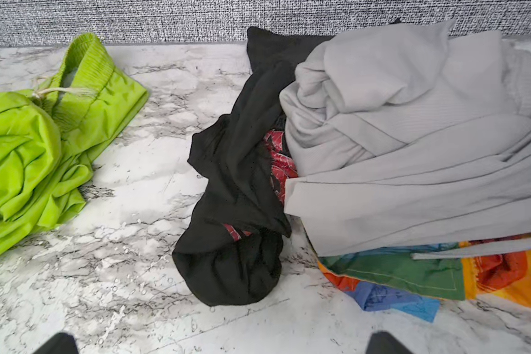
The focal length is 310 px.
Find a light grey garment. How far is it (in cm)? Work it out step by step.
Pixel: (501, 175)
Edges: (468, 121), (486, 238)
Size in the image = √((486 − 468)² + (238 − 121)²) = 118 px
Physical size ≈ 9.2 cm
Distance = focal length × physical size / size in the image = 310 × 9.2 / 118 = 24.2 cm
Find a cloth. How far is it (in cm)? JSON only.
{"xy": [6, 156], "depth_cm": 35.9}
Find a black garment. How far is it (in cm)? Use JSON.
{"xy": [227, 262], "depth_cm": 28.4}
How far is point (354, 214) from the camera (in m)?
0.255
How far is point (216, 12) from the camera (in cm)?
56.1
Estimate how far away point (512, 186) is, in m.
0.236
